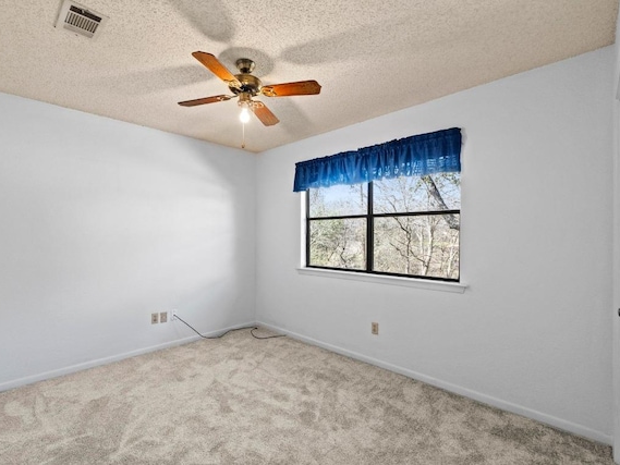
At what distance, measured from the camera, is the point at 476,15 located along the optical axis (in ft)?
5.68

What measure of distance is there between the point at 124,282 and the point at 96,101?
1757mm

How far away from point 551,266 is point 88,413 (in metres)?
3.39

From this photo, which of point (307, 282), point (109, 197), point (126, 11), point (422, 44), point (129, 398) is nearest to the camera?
point (126, 11)

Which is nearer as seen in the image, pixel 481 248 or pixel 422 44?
pixel 422 44

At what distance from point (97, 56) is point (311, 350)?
126 inches

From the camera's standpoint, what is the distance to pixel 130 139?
3.32 metres

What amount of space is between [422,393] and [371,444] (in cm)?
83

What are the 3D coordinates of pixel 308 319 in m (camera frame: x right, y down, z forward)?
(-0.02, 1.04, 3.80)

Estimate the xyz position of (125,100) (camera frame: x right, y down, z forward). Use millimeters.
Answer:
(-1623, -1161, 2762)

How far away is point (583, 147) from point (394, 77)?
4.32 feet

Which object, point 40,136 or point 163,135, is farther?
point 163,135

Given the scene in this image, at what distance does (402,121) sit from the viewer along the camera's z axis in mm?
3032

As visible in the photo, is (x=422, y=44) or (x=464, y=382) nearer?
(x=422, y=44)

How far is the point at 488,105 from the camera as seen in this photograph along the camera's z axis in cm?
250

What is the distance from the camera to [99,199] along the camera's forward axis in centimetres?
311

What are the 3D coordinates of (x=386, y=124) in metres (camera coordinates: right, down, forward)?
(0.75, -1.06, 3.16)

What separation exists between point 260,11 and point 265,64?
1.73ft

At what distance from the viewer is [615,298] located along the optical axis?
1904 millimetres

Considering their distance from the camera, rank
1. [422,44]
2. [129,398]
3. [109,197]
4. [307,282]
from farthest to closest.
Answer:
[307,282] → [109,197] → [129,398] → [422,44]

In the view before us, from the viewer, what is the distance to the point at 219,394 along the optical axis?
2.54 meters

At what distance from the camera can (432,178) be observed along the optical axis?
303 centimetres

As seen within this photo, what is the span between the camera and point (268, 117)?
2404mm
